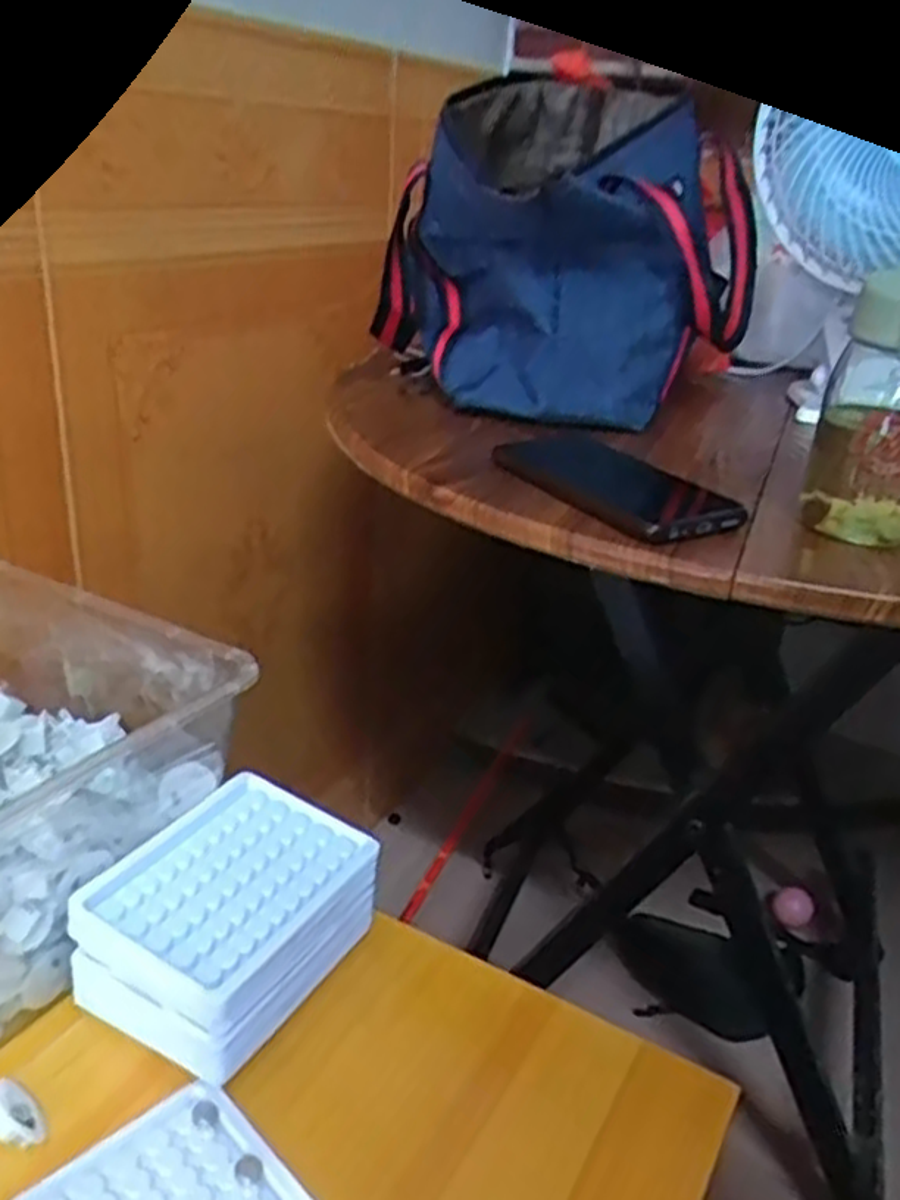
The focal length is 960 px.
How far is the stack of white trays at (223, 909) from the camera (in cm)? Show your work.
Edge pixels: (318, 807), (113, 1028)
Real size: about 15.8 cm
Size in pixels = sqrt((318 - 113)^2 + (1028 - 807)^2) = 301 px
Depth = focal length * real size / size in pixels = 960 * 15.8 / 301 = 50.4 cm
